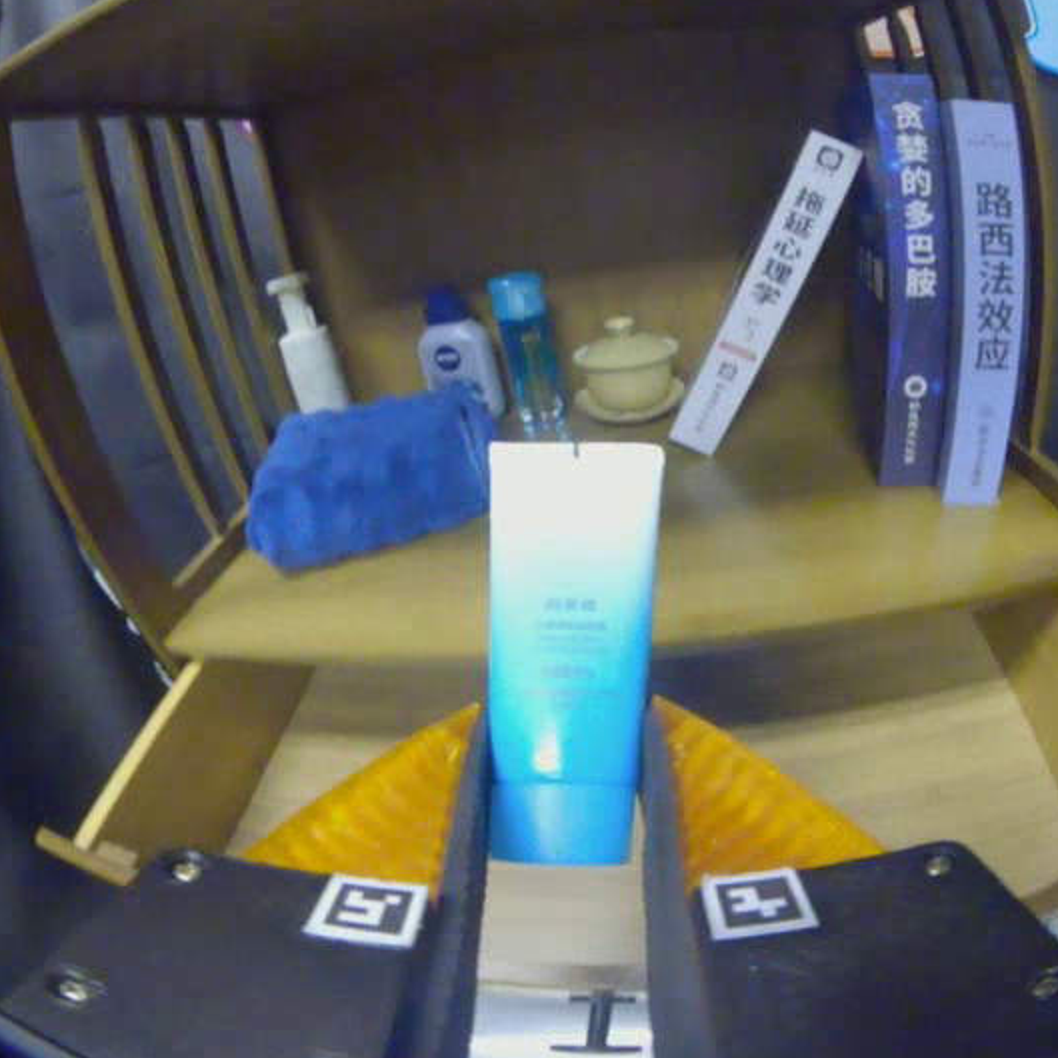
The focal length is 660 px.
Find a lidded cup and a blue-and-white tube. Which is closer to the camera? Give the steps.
Lidded cup: at (629, 367), depth ≈ 48.0 cm
Blue-and-white tube: at (573, 641), depth ≈ 12.9 cm
Depths: 12.9 < 48.0
Closer: blue-and-white tube
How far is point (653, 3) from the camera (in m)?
0.36
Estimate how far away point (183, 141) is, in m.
0.36
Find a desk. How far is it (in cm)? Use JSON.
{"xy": [837, 549], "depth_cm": 32.9}
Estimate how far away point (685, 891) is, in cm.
6.7
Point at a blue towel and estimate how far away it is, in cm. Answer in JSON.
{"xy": [369, 479], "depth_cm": 38.0}
